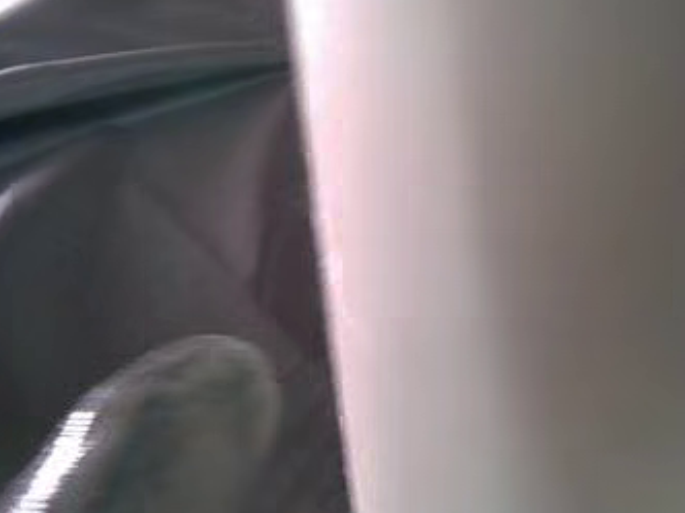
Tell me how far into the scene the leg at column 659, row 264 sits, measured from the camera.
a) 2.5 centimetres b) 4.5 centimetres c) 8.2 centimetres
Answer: b)
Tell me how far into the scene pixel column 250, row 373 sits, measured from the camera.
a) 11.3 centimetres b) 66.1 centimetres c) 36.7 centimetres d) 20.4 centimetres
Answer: a)
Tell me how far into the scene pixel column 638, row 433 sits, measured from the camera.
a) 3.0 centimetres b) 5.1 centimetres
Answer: b)
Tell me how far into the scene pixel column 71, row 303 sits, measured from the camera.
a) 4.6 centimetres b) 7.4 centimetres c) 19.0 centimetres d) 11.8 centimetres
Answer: c)
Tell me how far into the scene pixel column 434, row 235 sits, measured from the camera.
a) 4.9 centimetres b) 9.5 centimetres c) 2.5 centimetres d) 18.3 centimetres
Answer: a)
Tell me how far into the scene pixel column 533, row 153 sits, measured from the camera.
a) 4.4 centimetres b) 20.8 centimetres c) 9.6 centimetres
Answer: a)
